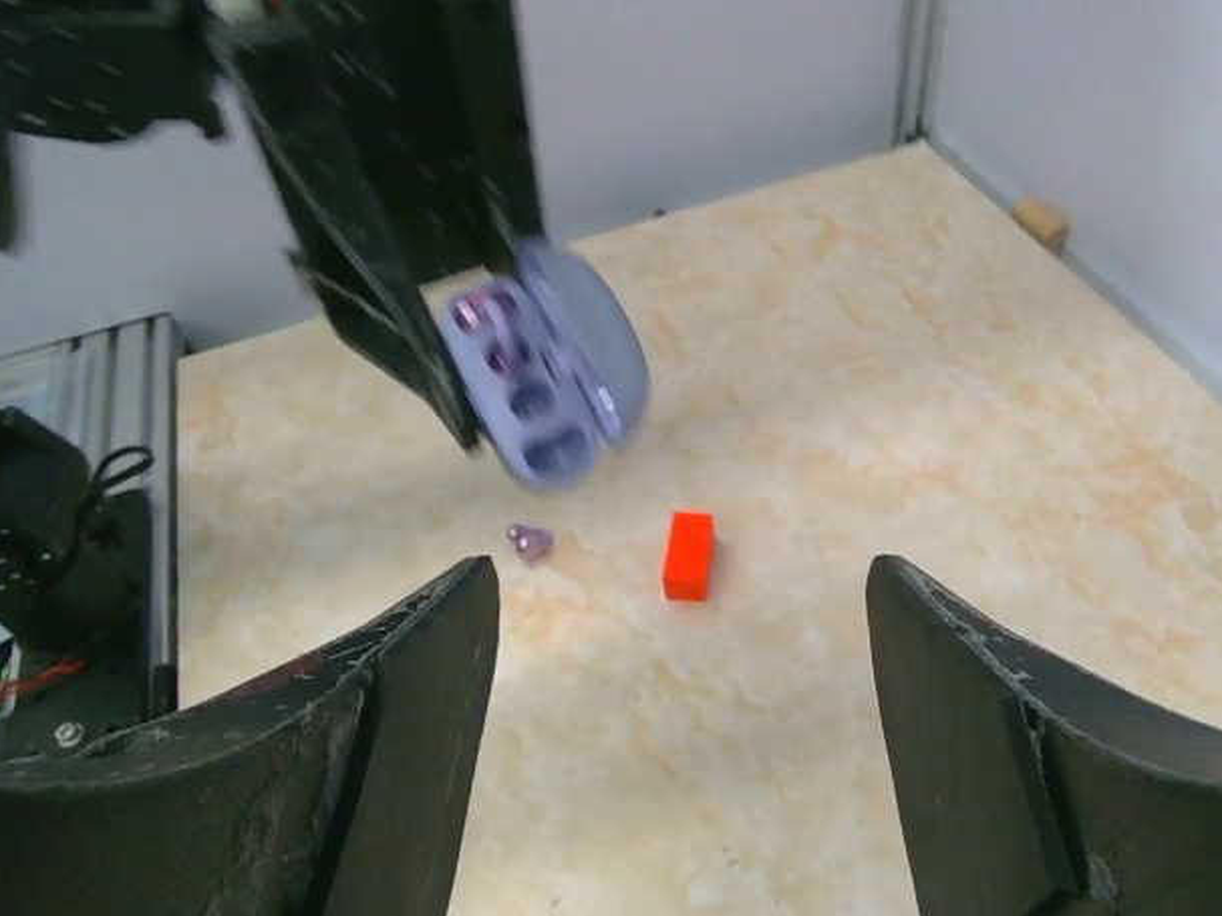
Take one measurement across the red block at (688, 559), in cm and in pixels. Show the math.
True size ≈ 5.5 cm
Opposite edges: (684, 600), (693, 512)
Size in the image = √((693 − 684)² + (600 − 512)²) = 88 px
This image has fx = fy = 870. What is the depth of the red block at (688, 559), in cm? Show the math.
Depth = focal length × true size ÷ size in the image = 870 × 5.5 ÷ 88 = 54.4 cm
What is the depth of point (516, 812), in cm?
45.5
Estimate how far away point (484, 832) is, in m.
0.449
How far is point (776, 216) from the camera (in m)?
0.786
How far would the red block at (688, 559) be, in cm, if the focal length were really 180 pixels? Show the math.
Depth = focal length × true size ÷ size in the image = 180 × 5.5 ÷ 88 = 11.2 cm
